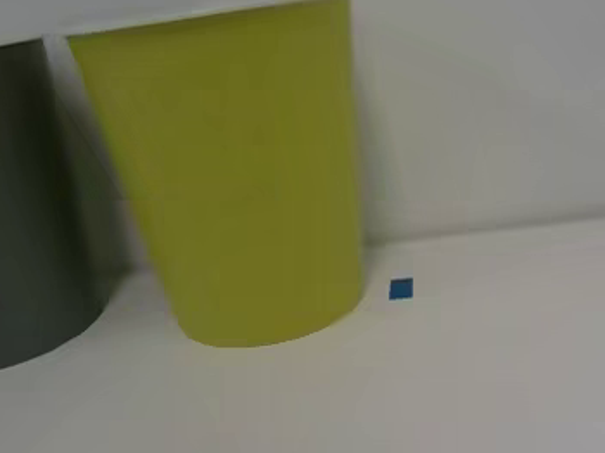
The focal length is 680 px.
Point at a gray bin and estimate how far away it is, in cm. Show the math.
Location: (16, 263)
Opposite edges: (22, 44), (22, 360)
Size in the image = 360 - 44 = 316 px
Physical size ~ 23.5 cm
Distance = focal length * physical size / size in the image = 680 * 23.5 / 316 = 50.6 cm
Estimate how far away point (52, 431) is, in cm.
43.7
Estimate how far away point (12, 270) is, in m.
0.501
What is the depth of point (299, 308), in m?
0.498
